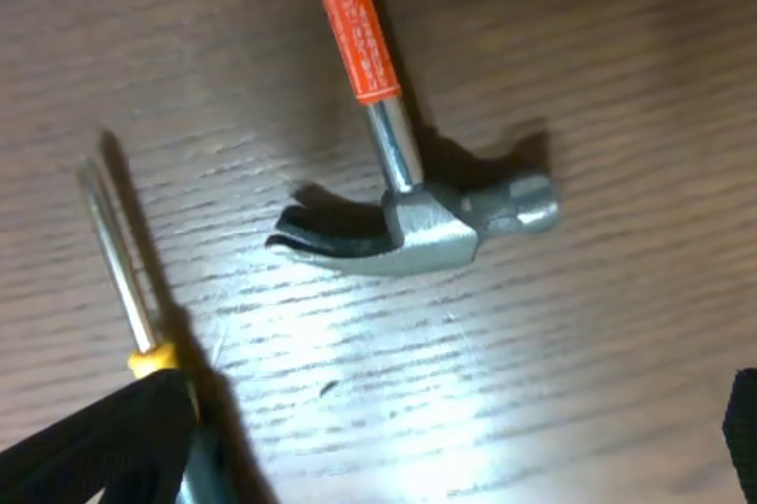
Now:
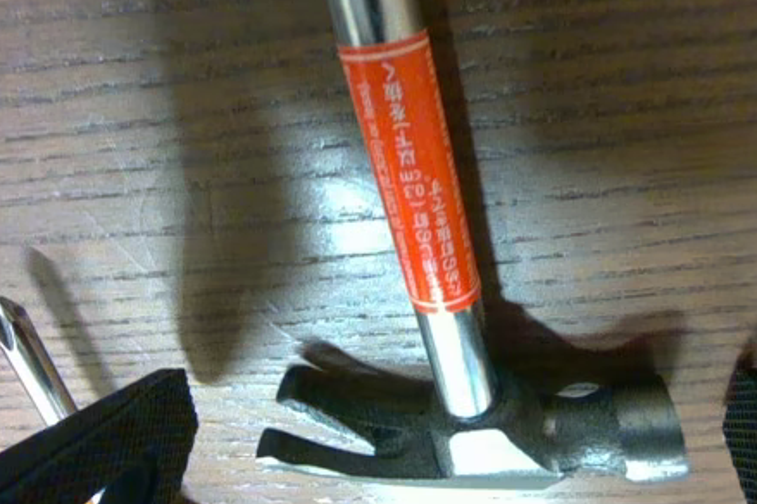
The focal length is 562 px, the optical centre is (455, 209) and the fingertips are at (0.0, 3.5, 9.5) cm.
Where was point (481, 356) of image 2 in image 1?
[412, 145]
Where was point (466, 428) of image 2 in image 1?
[408, 198]
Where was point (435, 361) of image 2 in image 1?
[380, 145]
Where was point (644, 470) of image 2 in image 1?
[531, 216]
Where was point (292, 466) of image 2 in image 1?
[297, 254]
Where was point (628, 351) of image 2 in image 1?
[516, 156]
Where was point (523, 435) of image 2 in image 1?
[446, 201]
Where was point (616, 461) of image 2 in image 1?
[513, 222]
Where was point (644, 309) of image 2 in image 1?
[518, 119]
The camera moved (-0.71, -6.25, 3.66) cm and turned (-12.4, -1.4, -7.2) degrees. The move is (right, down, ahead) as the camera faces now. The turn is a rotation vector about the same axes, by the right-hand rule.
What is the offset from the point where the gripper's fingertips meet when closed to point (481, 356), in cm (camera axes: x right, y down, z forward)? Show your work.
Match in image 1: (412, 145)
Lens distortion: small
Without the rotation = (412, 145) rotated by (12.4, 1.4, 7.2) degrees = (441, 13)
Disparity in y = 13 - 356 = -343 px
Pixels from centre = 13 - 209 = -196 px
Depth = (focal length * move down - pixels from centre * move ahead) / disparity = (562 * (-6.25) - (-196) * 3.66) / (-343) = (-3512.5 - (-717.36)) / (-343) = -2795.14 / (-343) = 8.1 cm
Right of the camera = (x - centre x) * depth / focal length = (481 - 455) * 8.1 / 562 = 0.4 cm
Down from the camera = (y - centre y) * depth / focal length = (356 - 209) * 8.1 / 562 = 2.1 cm
From the fingertips = (right, down, depth) - fingertips = (0.4, 2.1, 8.1) - (0.0, 3.5, 9.5) = (0.4, -1.4, -1.4) cm
Between the fingers? maybe
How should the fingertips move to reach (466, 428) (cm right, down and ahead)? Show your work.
Match in image 1: (408, 198)
Lens distortion: small
Without the rotation = (408, 198) rotated by (12.4, 1.4, 7.2) degrees = (430, 69)
Disparity in y = 69 - 428 = -359 px
Pixels from centre = 69 - 209 = -140 px
Depth = (focal length * move down - pixels from centre * move ahead) / disparity = (562 * (-6.25) - (-140) * 3.66) / (-359) = (-3512.5 - (-512.4)) / (-359) = -3000.1 / (-359) = 8.4 cm
Right of the camera = (x - centre x) * depth / focal length = (466 - 455) * 8.4 / 562 = 0.2 cm
Down from the camera = (y - centre y) * depth / focal length = (428 - 209) * 8.4 / 562 = 3.3 cm
From the fingertips = (right, down, depth) - fingertips = (0.2, 3.3, 8.4) - (0.0, 3.5, 9.5) = (0.2, -0.2, -1.1) cm
Between the fingers? yes
